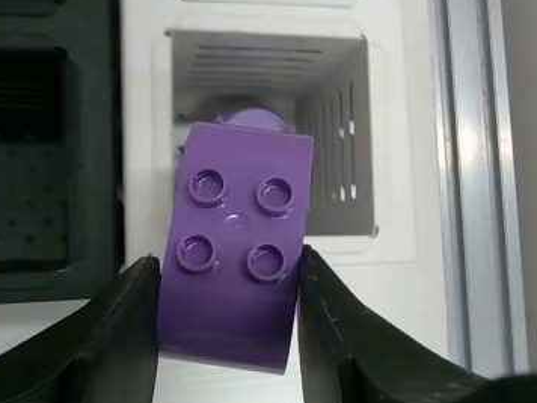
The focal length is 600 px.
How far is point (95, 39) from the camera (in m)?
0.206
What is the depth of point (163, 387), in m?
0.326
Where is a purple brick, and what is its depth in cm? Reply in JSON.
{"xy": [228, 286], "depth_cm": 13.4}
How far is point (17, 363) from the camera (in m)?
0.081
